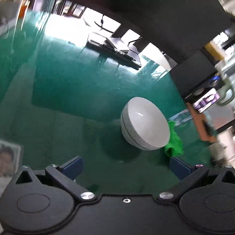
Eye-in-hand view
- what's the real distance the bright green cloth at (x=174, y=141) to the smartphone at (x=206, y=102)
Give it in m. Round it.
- Estimated: 0.41 m.
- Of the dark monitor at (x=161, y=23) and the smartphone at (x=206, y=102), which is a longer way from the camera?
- Farther: the smartphone
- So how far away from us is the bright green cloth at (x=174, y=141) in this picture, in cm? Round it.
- I'd say 34 cm.
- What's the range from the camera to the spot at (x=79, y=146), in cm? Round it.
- The depth is 20 cm.
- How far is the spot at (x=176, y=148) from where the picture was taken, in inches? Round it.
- Its depth is about 13 in.
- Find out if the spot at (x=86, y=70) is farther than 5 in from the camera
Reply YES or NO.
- YES
